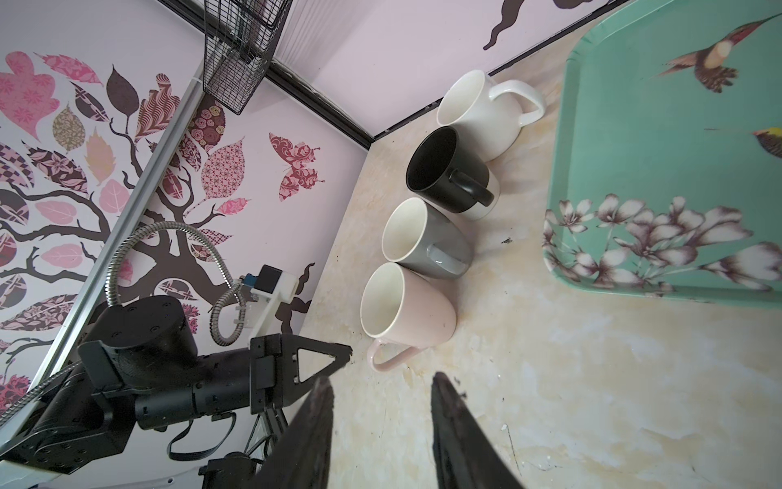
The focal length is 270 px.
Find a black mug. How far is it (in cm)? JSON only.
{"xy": [449, 175], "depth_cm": 31.5}
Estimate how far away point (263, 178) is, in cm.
74.6
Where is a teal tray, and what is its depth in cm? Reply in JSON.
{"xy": [664, 216], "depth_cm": 21.8}
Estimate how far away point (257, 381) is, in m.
0.270
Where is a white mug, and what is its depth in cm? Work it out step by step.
Position in the image: (487, 117)
Opposite edges: (457, 81), (518, 132)
Size in the image = √((518 - 457)² + (132 - 81)²) = 80 px
Real size ≈ 10.9 cm
Distance from the camera = focal length · real size / size in the image = 270 · 10.9 / 80 = 36.8 cm
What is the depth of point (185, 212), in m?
0.658
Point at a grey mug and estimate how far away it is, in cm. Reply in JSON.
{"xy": [425, 243], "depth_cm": 30.3}
